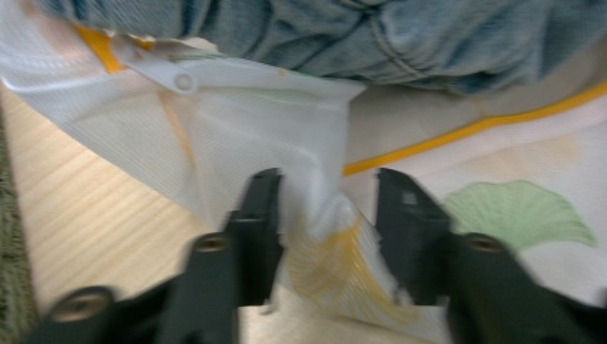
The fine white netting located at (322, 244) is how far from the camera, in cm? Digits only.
10
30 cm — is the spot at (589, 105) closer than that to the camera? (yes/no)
Yes.
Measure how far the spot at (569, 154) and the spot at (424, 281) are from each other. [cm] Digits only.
10
